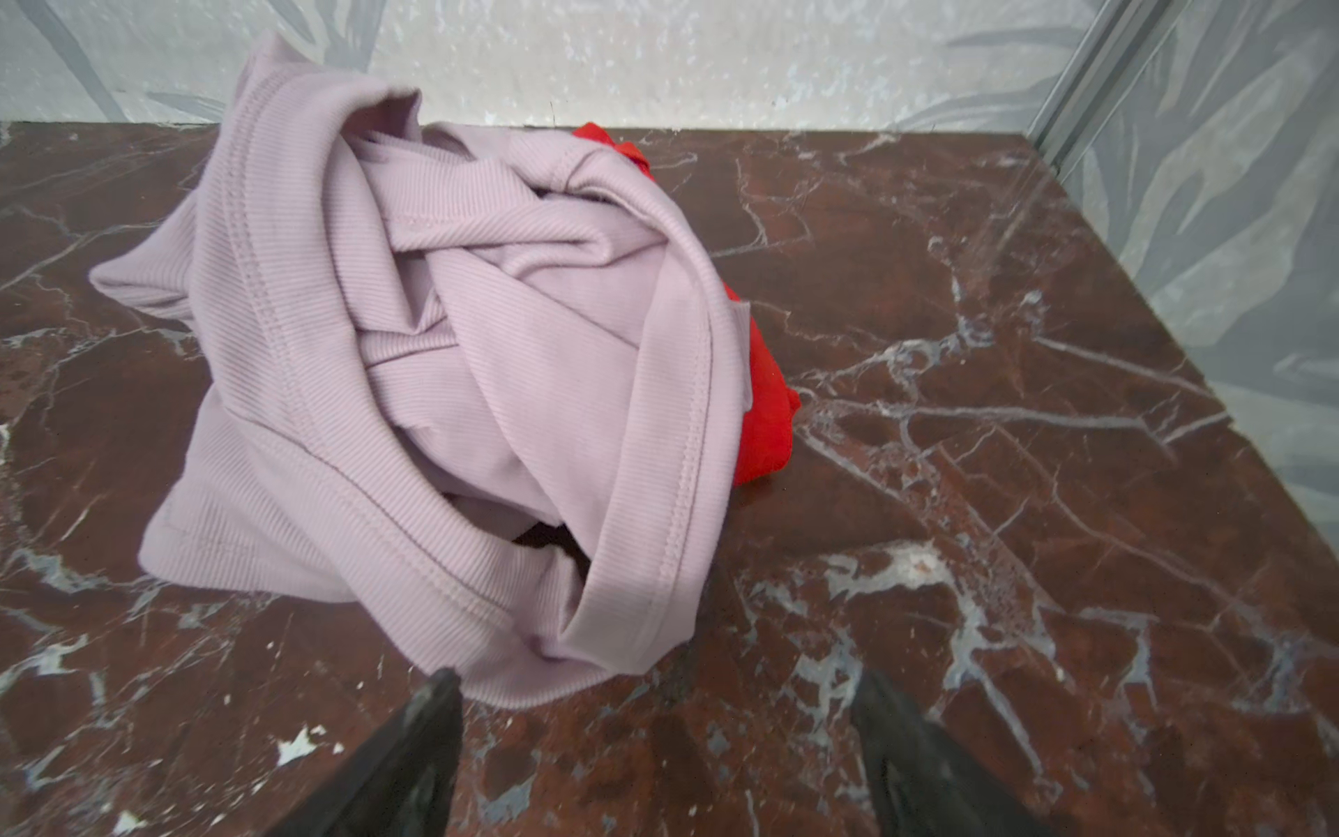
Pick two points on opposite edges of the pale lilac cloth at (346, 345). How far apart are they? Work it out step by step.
Real size ~ 20.3 cm
Edge pixels: (116, 257), (728, 493)
Size in the image = sqrt((728 - 116)**2 + (493 - 257)**2) = 656 px
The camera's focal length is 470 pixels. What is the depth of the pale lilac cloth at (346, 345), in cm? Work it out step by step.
Depth = focal length * real size / size in the image = 470 * 20.3 / 656 = 14.5 cm
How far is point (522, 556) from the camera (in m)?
0.154
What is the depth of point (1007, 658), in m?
0.176
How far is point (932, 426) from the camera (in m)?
0.230
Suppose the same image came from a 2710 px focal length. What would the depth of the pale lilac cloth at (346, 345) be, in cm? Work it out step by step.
Depth = focal length * real size / size in the image = 2710 * 20.3 / 656 = 83.9 cm
